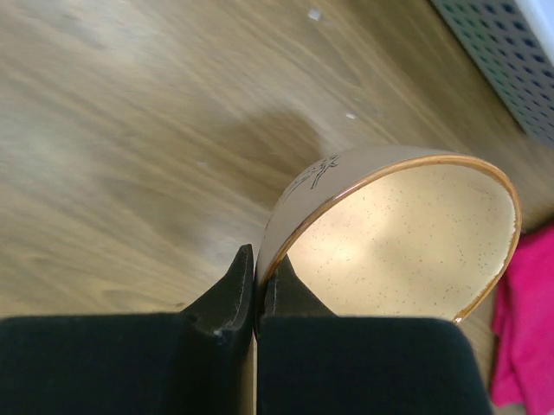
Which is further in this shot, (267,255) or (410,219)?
(410,219)

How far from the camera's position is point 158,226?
218mm

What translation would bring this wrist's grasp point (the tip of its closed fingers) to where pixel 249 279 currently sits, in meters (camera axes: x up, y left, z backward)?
(-0.002, 0.003, 0.046)

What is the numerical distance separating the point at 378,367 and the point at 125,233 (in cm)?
21.2

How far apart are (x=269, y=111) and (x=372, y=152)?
0.11m

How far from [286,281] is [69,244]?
169mm

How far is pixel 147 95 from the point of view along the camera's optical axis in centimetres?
19.3

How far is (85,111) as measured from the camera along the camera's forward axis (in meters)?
0.19

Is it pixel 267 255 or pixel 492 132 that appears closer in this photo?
pixel 267 255

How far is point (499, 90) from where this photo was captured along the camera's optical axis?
23.5 centimetres

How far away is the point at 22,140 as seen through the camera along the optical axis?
18.4 cm

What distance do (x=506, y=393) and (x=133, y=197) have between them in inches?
16.20

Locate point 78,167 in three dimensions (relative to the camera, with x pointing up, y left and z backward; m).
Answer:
(0.024, 0.116, -0.195)

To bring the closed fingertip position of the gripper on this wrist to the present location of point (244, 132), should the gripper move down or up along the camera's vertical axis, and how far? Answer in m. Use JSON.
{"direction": "up", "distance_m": 0.068}

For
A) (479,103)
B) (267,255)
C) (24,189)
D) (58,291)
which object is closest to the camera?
(267,255)

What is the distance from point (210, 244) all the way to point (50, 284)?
102 mm

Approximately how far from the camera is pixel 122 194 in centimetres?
20.6

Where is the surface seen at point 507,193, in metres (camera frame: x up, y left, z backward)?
(0.006, -0.082, -0.121)

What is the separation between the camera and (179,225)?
0.725 ft

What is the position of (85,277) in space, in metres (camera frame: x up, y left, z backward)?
(-0.043, 0.124, -0.215)

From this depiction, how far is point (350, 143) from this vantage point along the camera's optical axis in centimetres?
23.4

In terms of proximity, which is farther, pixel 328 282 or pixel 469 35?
pixel 469 35

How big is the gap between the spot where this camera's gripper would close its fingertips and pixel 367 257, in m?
0.06

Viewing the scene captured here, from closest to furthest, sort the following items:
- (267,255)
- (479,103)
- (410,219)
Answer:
1. (267,255)
2. (410,219)
3. (479,103)

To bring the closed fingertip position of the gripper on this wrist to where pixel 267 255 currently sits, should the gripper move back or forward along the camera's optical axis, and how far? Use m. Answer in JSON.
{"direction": "back", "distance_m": 0.038}

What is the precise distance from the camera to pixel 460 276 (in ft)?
0.51

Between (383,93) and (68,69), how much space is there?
0.19 m
